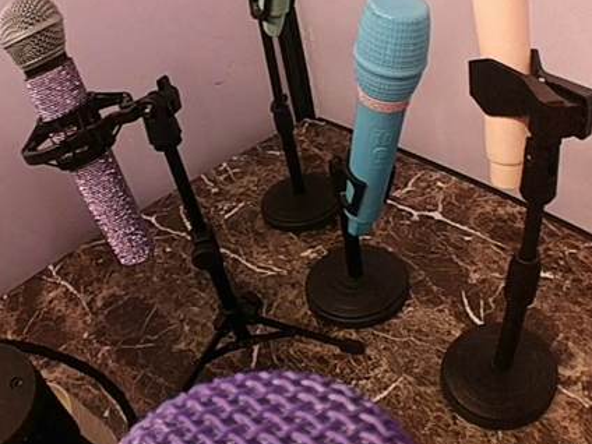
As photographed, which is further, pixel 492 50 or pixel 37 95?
pixel 37 95

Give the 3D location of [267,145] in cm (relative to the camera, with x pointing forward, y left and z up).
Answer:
(80.0, 4.8, 12.8)

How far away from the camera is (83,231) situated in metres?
0.726

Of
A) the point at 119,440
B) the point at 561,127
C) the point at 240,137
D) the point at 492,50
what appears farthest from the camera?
the point at 240,137

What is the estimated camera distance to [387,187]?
1.228ft

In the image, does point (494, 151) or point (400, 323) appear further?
point (400, 323)

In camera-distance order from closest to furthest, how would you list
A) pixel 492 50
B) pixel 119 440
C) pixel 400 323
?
pixel 492 50, pixel 119 440, pixel 400 323

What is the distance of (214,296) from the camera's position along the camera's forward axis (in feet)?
1.780

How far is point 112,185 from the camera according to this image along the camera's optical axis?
0.362 meters

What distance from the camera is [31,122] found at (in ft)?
1.989

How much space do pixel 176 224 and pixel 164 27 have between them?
305 millimetres

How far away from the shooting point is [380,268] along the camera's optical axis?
0.506 metres

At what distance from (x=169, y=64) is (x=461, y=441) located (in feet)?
2.142

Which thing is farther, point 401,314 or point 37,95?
point 401,314

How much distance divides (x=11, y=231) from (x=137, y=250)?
388 millimetres

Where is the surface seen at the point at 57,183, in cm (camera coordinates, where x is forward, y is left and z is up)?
(66.9, 36.3, 6.1)

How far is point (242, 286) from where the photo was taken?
1.796 ft

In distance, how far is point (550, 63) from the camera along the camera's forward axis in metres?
0.466

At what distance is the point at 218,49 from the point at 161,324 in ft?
1.528

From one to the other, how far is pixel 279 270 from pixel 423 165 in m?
0.275

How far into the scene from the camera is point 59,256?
0.714 meters

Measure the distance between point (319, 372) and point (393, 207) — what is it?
25.9cm

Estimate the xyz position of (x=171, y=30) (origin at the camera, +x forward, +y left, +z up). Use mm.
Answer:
(688, 192, 299)
